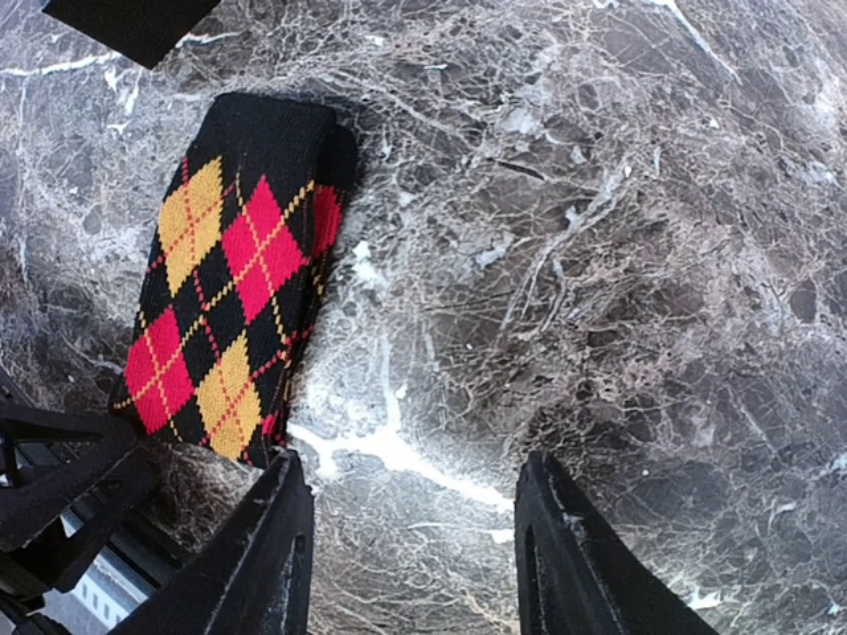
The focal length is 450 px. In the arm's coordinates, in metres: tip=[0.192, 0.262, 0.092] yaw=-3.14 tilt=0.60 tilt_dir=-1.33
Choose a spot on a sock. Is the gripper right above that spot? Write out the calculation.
Sock: at (260, 188)
Spot straight below the gripper: (453, 395)
Error right in the picture ≈ -0.064 m
Error up in the picture ≈ 0.073 m
Picture right, in the arm's axes = (cos(yaw), sin(yaw)) = (cos(-3.14), sin(-3.14)) = (-1.000, -0.002)
Picture up, in the arm's axes = (-sin(yaw), cos(yaw)) = (0.002, -1.000)
Move = error right × picture right + error up × picture up = -0.064 × (-1.000, -0.002) + 0.073 × (0.002, -1.000) = (0.064, -0.073) m
Goal = tip + move = (0.192, 0.262) + (0.064, -0.073) = (0.256, 0.189) m
Length of the move = √(0.064² + (-0.073)²) = 0.097 m
Lined up (within 0.02 m)? 0.097 ≥ 0.02, so no
